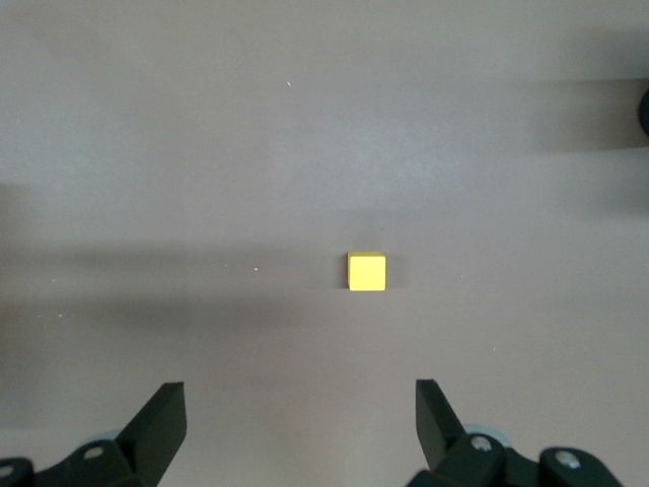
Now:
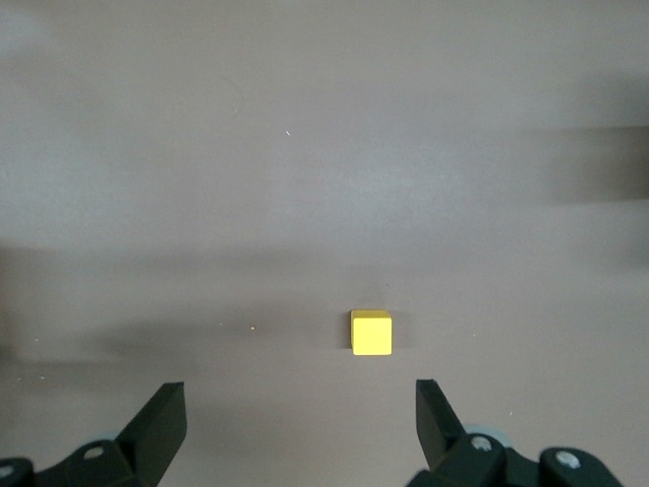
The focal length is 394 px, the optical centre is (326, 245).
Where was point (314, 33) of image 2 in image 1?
out of view
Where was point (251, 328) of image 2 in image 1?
[255, 269]
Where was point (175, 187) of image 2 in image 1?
[182, 135]
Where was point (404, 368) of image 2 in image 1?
[396, 307]
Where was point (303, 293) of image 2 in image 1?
[303, 236]
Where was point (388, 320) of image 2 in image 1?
[383, 258]
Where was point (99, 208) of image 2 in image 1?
[110, 155]
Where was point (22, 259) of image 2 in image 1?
[38, 203]
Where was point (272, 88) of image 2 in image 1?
[273, 40]
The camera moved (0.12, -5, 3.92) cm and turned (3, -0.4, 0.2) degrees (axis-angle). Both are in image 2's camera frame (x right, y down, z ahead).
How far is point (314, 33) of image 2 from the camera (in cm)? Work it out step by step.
Same point in image 1: out of view, so can't triangulate
Estimated depth ~ 52.8 cm
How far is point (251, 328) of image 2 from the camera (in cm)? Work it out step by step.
Same point in image 1: (255, 269)
Lens distortion: small
Without the rotation = (255, 269) rotated by (-3, 0.4, -0.2) degrees = (258, 290)
Disparity in y = 290 - 328 = -38 px
Pixels from centre = 290 - 245 = 45 px
Depth = (focal length * move down - pixels from centre * move ahead) / disparity = (394 * (-5) - 45 * 3.92) / (-38) = (-1970 - 176.4) / (-38) = -2146.4 / (-38) = 56.5 cm
